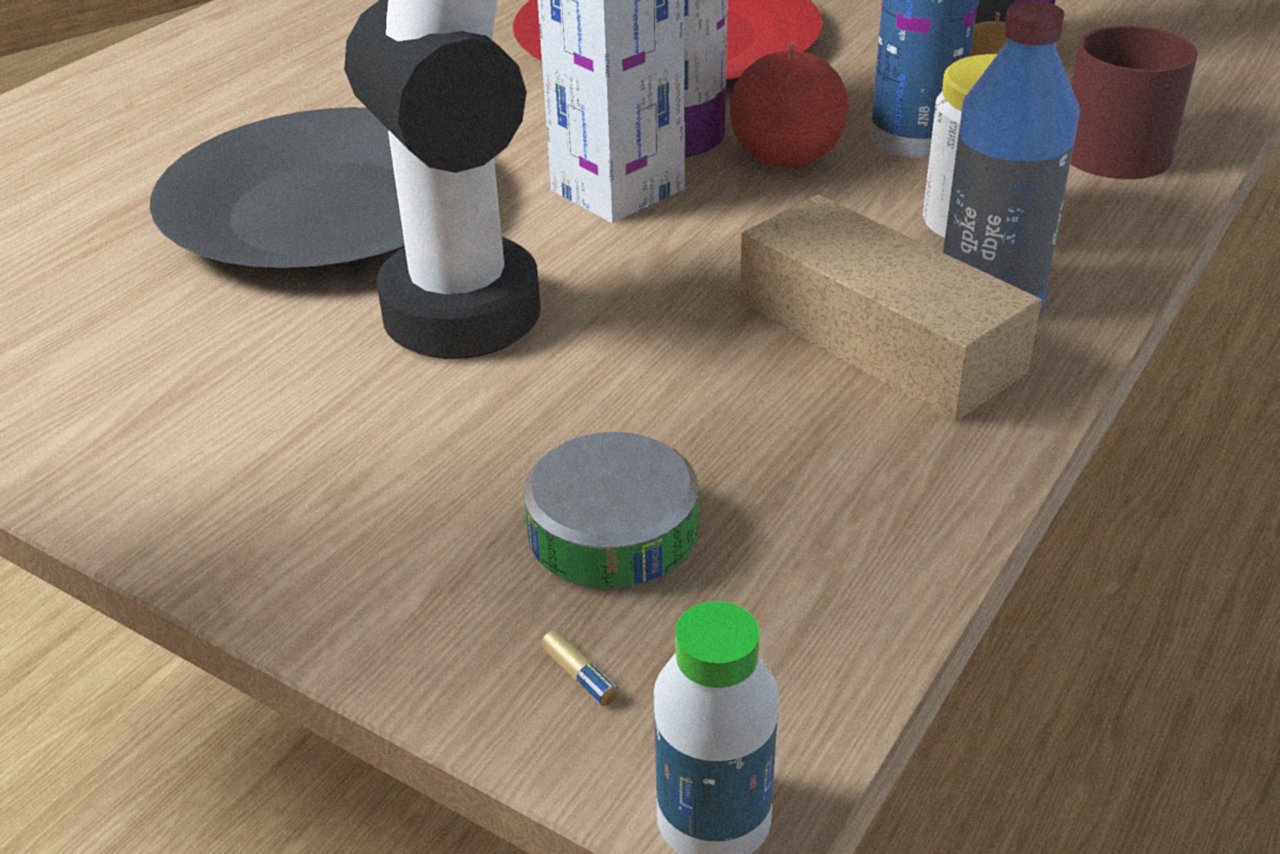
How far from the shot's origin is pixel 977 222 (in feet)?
2.617

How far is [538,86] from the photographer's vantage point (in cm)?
111.2

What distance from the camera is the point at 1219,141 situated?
101.1 centimetres

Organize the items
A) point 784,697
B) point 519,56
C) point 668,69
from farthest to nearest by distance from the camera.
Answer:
point 519,56
point 668,69
point 784,697

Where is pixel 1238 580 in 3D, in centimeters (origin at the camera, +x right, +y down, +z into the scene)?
(64.8, 16.6, 149.8)

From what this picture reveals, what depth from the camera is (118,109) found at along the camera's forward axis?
3.593 ft

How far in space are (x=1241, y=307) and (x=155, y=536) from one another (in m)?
1.639

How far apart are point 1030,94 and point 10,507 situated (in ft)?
1.915

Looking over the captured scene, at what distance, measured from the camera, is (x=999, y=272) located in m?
0.810

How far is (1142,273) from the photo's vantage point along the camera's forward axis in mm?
872

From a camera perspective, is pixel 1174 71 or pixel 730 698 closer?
pixel 730 698

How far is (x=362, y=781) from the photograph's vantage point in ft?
4.309

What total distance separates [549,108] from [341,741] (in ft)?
1.566

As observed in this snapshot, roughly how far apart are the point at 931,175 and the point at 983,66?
2.91 inches

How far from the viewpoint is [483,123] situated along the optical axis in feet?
2.421

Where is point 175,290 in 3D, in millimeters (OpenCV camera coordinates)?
(-296, -87, 881)

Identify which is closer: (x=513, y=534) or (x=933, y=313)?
(x=513, y=534)
